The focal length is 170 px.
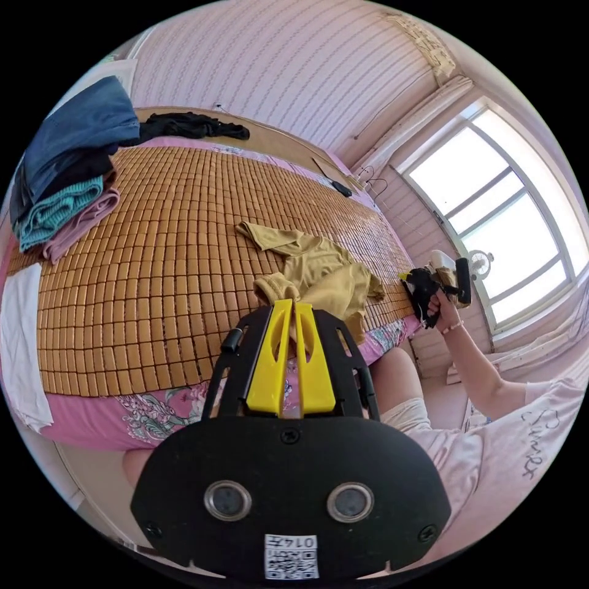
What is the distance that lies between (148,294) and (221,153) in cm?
70.0

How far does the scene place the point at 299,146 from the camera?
1.107 metres

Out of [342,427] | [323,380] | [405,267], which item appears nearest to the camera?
[342,427]

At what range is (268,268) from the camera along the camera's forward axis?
41.1 centimetres

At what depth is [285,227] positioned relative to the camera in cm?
52.4

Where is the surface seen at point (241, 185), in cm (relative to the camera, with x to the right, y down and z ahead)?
(-19.0, -39.8, 50.7)

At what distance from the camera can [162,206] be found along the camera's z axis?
1.054 feet

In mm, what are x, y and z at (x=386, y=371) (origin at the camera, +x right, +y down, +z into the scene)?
(301, 237, 497)

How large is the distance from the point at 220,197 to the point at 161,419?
555 millimetres

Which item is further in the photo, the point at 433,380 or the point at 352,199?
the point at 433,380

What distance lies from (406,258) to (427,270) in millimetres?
384

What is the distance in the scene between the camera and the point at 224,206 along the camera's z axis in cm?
42.7

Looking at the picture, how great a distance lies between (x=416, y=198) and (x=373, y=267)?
5.090ft

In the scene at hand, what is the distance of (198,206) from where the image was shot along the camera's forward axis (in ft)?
1.241

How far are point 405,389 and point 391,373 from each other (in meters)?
0.078

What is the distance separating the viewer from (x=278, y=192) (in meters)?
0.596

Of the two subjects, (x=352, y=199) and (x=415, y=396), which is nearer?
(x=415, y=396)

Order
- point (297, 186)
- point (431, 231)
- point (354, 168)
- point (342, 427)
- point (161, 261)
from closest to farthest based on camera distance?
1. point (342, 427)
2. point (161, 261)
3. point (297, 186)
4. point (431, 231)
5. point (354, 168)

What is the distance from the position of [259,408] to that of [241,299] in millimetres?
304

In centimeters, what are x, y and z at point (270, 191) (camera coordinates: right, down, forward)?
(-9.6, -41.0, 57.7)

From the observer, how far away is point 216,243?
365mm

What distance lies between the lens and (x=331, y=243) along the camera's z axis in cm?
58.5

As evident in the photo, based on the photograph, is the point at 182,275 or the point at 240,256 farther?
the point at 240,256
